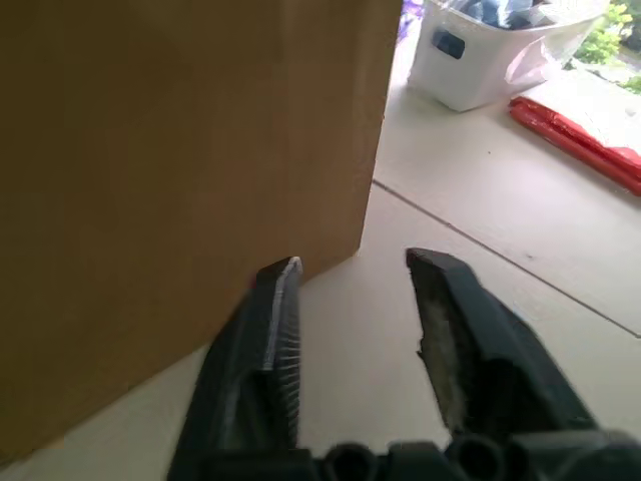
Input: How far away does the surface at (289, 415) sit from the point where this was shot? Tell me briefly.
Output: About 6.9 cm from the camera.
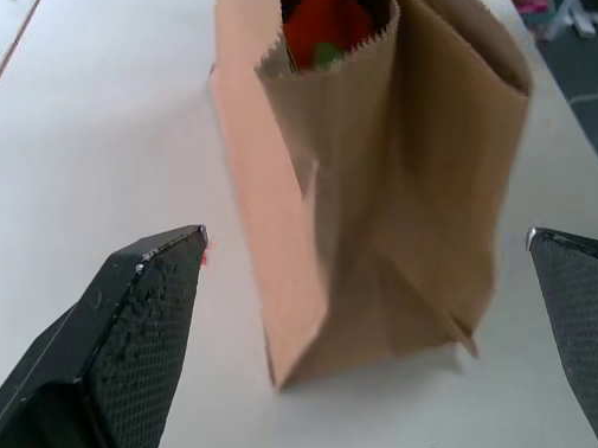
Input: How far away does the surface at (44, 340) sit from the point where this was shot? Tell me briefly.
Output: About 6.3 cm from the camera.
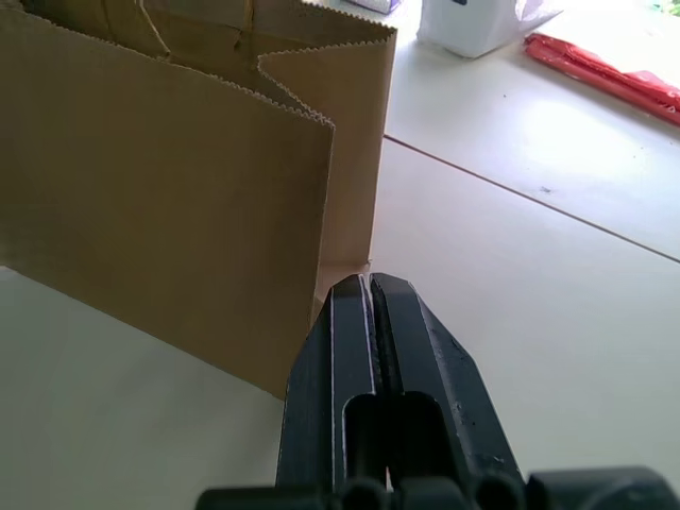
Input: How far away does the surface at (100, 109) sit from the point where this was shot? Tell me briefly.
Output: About 11.2 cm from the camera.
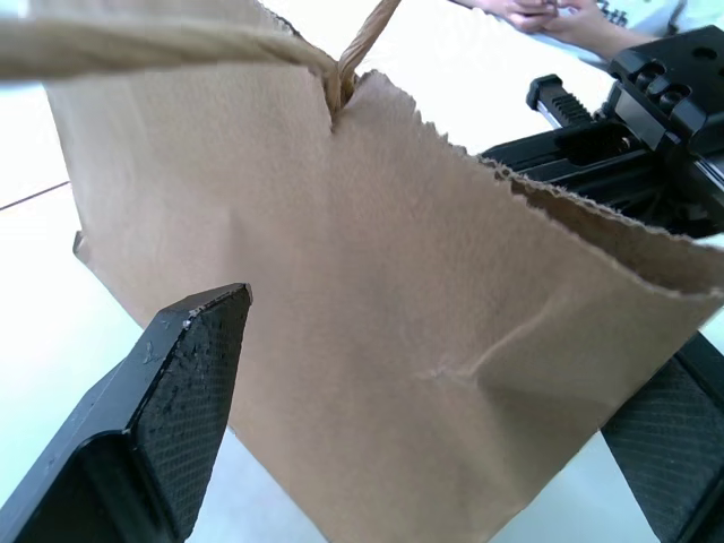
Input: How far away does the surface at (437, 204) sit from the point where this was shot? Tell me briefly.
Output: About 7.1 cm from the camera.
